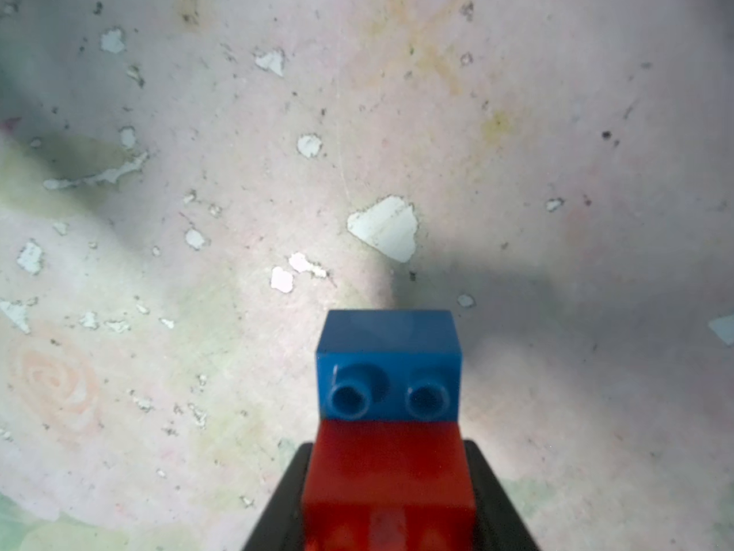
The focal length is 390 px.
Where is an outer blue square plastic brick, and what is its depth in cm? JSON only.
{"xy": [389, 354], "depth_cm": 8.2}
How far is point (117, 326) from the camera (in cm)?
14.0
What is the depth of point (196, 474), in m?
0.150
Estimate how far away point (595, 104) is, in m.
0.102
